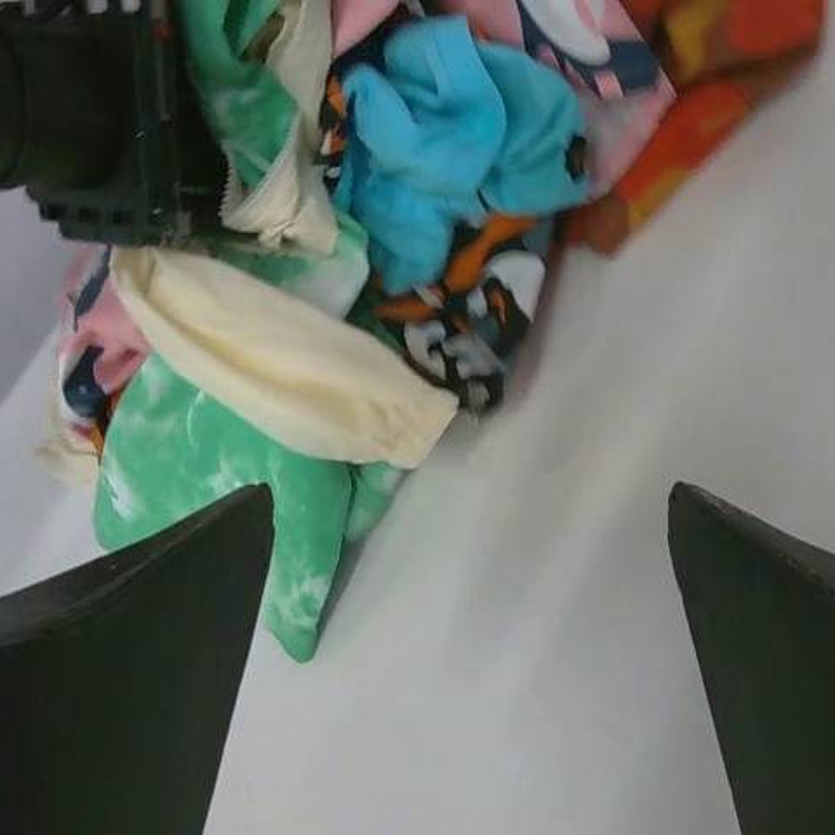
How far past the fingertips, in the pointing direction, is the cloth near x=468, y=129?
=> About 20.8 centimeters
